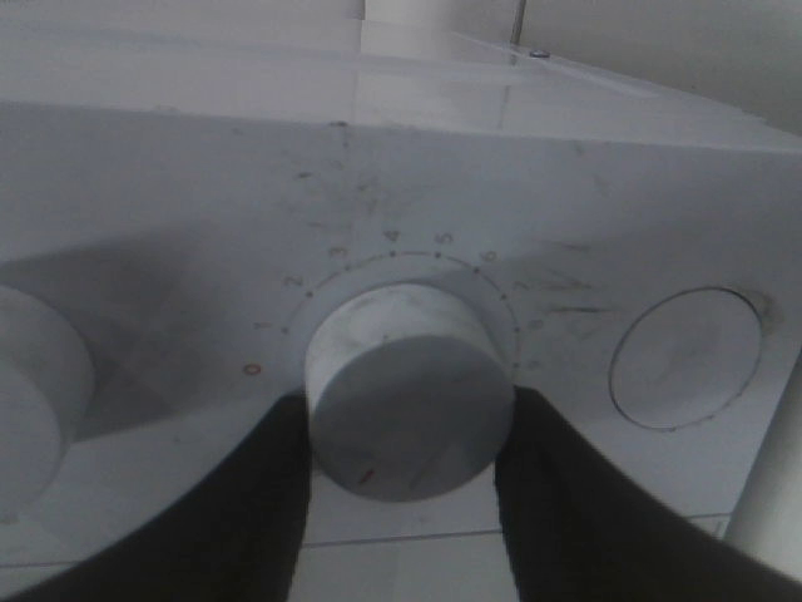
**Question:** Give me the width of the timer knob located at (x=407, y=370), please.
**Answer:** 3.5 centimeters

